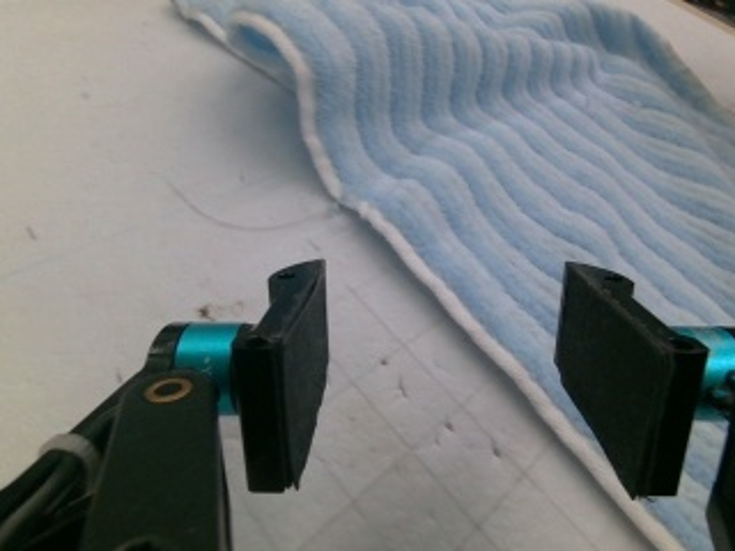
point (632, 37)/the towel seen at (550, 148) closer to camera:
the towel seen at (550, 148)
